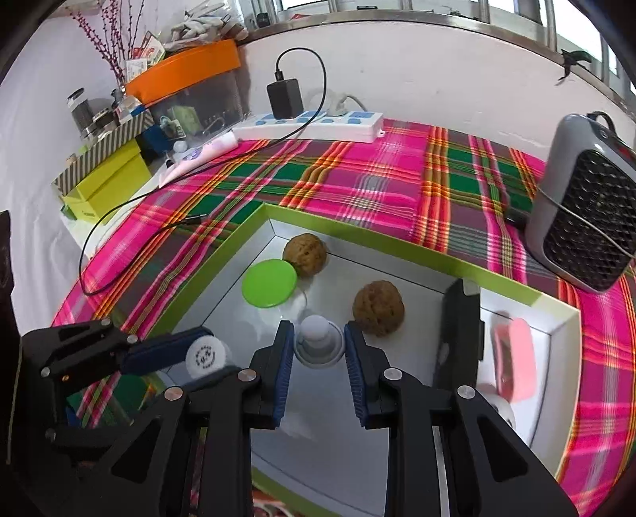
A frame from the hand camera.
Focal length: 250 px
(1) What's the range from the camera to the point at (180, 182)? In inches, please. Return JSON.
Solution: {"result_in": 12.5}
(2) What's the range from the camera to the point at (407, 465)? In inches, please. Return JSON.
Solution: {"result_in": 1.6}
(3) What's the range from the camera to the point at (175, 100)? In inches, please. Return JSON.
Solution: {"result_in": 13.6}
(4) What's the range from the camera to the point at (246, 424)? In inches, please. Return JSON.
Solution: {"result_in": 2.4}
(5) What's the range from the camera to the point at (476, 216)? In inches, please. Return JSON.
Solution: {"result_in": 7.3}
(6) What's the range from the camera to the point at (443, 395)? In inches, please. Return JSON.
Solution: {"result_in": 2.6}
